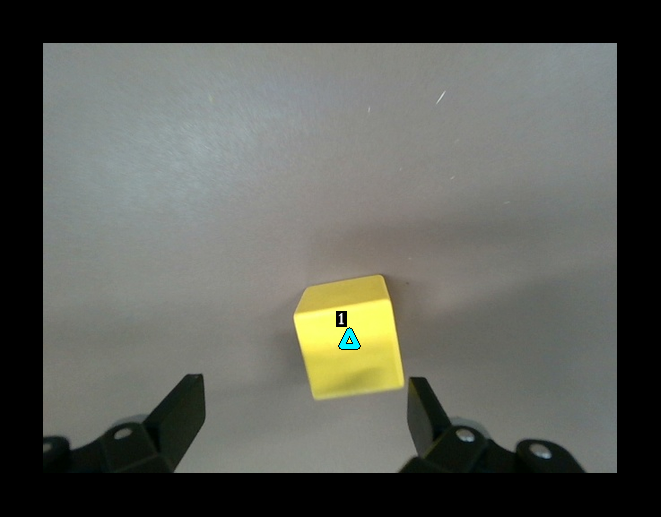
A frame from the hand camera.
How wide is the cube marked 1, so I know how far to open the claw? 0.049 m
